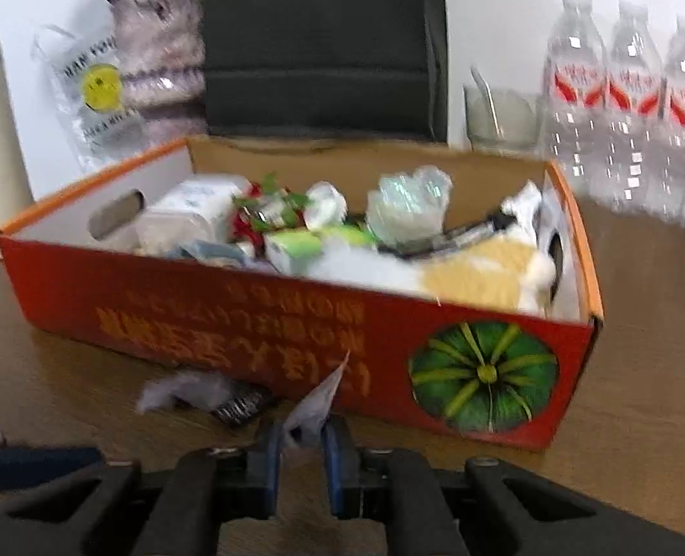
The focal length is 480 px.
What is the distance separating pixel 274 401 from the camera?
22.4 centimetres

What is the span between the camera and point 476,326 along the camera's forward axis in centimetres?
17.1

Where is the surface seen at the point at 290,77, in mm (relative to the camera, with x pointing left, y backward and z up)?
(50, -469, 208)

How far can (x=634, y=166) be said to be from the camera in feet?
1.443

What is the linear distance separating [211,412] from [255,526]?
0.066m

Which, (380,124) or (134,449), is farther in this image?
(380,124)

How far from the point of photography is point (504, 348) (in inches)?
6.76

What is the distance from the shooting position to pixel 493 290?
0.203 meters

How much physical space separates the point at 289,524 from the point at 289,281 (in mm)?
95

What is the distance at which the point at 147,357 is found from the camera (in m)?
0.248

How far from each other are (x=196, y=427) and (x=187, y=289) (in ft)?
0.211

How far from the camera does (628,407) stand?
21.4 centimetres

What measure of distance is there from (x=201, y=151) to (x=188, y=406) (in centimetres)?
28.9

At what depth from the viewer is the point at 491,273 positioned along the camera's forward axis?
0.214 m

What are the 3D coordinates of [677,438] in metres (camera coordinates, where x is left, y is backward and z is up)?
(-0.171, -0.191, -0.076)

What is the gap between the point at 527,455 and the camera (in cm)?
19.2

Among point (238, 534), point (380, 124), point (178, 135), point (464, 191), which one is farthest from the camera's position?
point (178, 135)

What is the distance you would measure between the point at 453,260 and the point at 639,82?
345mm

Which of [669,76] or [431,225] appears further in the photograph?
[669,76]

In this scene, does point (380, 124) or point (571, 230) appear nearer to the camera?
point (571, 230)

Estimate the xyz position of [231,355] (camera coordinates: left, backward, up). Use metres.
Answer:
(0.052, -0.223, -0.037)

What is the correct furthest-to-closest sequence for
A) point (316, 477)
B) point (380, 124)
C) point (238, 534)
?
point (380, 124)
point (316, 477)
point (238, 534)

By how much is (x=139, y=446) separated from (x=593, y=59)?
50.5 cm
